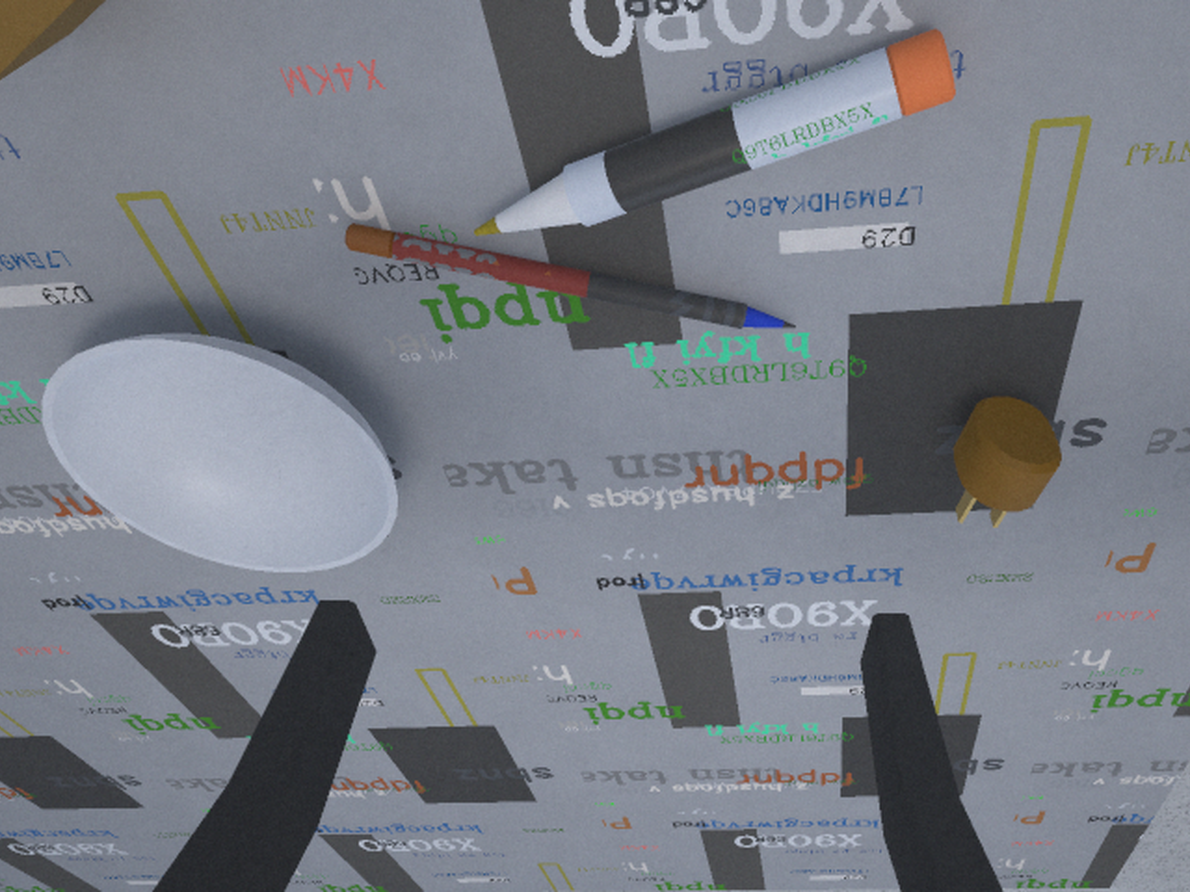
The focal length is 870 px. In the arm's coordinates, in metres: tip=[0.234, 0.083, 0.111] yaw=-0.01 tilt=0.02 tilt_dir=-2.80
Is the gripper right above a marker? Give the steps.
Marker: pixel (740, 136)
Spot straight below the gripper: (681, 105)
Error right in the picture ≈ 0.016 m
Error up in the picture ≈ -0.001 m
Picture right, in the arm's axes = (cos(yaw), sin(yaw)) = (cos(-0.01), sin(-0.01)) = (1.000, -0.010)
Picture up, in the arm's axes = (-sin(yaw), cos(yaw)) = (0.010, 1.000)
Move = error right × picture right + error up × picture up = 0.016 × (1.000, -0.010) + (-0.001) × (0.010, 1.000) = (0.016, -0.001) m
Target = tip + move = (0.234, 0.083) + (0.016, -0.001) = (0.250, 0.082) m
Distance to move = √(0.016² + (-0.001)²) = 0.016 m
Lined up (within 0.02 m)? 0.016 < 0.02, so yes
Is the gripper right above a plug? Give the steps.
Plug: pixel (1004, 458)
Spot straight below the gripper: (681, 105)
Error right in the picture ≈ 0.103 m
Error up in the picture ≈ -0.094 m
Picture right, in the arm's axes = (cos(yaw), sin(yaw)) = (cos(-0.01), sin(-0.01)) = (1.000, -0.010)
Picture up, in the arm's axes = (-sin(yaw), cos(yaw)) = (0.010, 1.000)
Move = error right × picture right + error up × picture up = 0.103 × (1.000, -0.010) + (-0.094) × (0.010, 1.000) = (0.102, -0.095) m
Target = tip + move = (0.234, 0.083) + (0.102, -0.095) = (0.336, -0.012) m
Distance to move = √(0.102² + (-0.095)²) = 0.139 m
Lined up (within 0.02 m)? 0.139 ≥ 0.02, so no
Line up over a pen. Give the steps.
Pen: pixel (556, 277)
Spot straight below the gripper: (681, 105)
Error right in the picture ≈ -0.036 m
Error up in the picture ≈ -0.050 m
Picture right, in the arm's axes = (cos(yaw), sin(yaw)) = (cos(-0.01), sin(-0.01)) = (1.000, -0.010)
Picture up, in the arm's axes = (-sin(yaw), cos(yaw)) = (0.010, 1.000)
Move = error right × picture right + error up × picture up = -0.036 × (1.000, -0.010) + (-0.050) × (0.010, 1.000) = (-0.036, -0.050) m
Target = tip + move = (0.234, 0.083) + (-0.036, -0.050) = (0.198, 0.033) m
Distance to move = √((-0.036)² + (-0.050)²) = 0.062 m
Already lined up (within 0.02 m)? 0.062 ≥ 0.02, so no
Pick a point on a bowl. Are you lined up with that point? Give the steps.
Bowl: pixel (222, 452)
Spot straight below the gripper: (681, 105)
Error right in the picture ≈ -0.168 m
Error up in the picture ≈ -0.135 m
Picture right, in the arm's axes = (cos(yaw), sin(yaw)) = (cos(-0.01), sin(-0.01)) = (1.000, -0.010)
Picture up, in the arm's axes = (-sin(yaw), cos(yaw)) = (0.010, 1.000)
Move = error right × picture right + error up × picture up = -0.168 × (1.000, -0.010) + (-0.135) × (0.010, 1.000) = (-0.169, -0.133) m
Target = tip + move = (0.234, 0.083) + (-0.169, -0.133) = (0.065, -0.050) m
Distance to move = √((-0.169)² + (-0.133)²) = 0.215 m
Lined up (within 0.02 m)? 0.215 ≥ 0.02, so no
